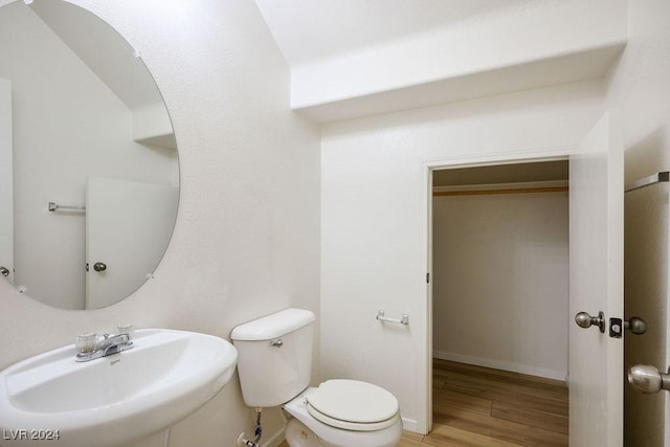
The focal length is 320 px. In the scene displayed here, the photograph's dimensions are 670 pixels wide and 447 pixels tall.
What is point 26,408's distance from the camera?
2.45ft

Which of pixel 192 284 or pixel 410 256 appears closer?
pixel 192 284

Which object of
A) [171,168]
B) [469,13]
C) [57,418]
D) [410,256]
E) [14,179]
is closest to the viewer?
[57,418]

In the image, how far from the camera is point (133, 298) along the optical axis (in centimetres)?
119

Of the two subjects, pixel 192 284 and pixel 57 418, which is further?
pixel 192 284

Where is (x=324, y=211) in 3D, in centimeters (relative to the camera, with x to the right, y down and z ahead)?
(-8, -9, 238)

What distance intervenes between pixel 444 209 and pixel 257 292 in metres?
2.26

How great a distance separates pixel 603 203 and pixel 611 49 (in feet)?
2.59

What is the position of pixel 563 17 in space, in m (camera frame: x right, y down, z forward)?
(1.05, -0.95, 1.48)

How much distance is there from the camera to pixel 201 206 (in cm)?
144

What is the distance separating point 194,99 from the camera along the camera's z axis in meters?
1.42

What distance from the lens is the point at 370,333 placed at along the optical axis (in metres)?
2.22

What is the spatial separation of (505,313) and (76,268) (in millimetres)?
3240

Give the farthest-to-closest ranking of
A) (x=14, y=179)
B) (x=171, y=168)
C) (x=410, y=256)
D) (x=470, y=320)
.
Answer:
1. (x=470, y=320)
2. (x=410, y=256)
3. (x=171, y=168)
4. (x=14, y=179)

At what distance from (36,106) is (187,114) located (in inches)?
20.2

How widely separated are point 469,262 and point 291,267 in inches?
77.8

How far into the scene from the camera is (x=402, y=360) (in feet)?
6.94

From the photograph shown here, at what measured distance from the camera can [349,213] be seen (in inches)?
90.3

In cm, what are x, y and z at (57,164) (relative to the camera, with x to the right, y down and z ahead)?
(-87, -18, 101)

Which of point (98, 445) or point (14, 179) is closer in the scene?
point (98, 445)

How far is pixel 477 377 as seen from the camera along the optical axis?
113 inches

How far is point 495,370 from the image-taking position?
3031 millimetres

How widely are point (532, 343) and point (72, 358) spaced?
332 centimetres
